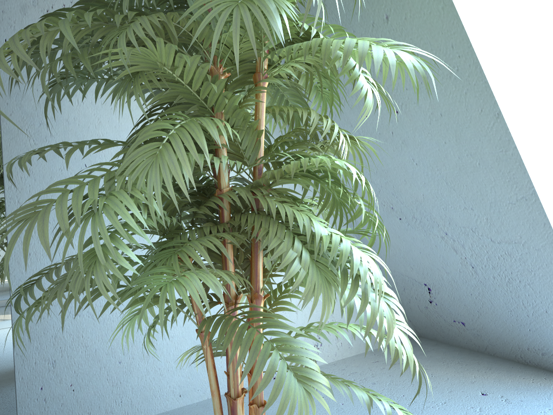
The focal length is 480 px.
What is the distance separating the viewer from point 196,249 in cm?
87

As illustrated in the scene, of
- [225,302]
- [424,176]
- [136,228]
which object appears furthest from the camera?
[424,176]

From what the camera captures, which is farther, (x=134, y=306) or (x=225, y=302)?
(x=134, y=306)

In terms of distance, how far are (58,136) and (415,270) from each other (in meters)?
1.85

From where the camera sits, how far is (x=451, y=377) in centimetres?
234

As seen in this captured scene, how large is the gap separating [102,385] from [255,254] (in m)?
1.26

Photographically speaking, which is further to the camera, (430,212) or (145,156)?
(430,212)

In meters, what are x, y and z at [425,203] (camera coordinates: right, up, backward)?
(0.67, 0.02, -2.15)

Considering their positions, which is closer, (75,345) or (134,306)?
(134,306)

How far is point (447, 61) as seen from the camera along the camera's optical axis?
1.61 m

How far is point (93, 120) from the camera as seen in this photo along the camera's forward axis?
1.94 metres

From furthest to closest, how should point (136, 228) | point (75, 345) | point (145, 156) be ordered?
point (75, 345) > point (145, 156) > point (136, 228)

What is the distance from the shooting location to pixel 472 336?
103 inches

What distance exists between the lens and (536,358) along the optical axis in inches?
93.2

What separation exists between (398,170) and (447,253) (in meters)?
0.50

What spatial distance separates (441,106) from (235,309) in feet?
3.82

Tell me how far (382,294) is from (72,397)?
1.52 meters

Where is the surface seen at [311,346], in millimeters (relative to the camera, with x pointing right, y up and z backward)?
(68, -269, -931)

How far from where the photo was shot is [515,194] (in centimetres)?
178

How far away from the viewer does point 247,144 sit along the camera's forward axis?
1.06 metres

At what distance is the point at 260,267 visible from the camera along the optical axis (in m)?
1.08

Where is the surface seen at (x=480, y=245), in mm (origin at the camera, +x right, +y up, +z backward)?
(893, -164, -2092)

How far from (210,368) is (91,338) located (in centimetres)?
104
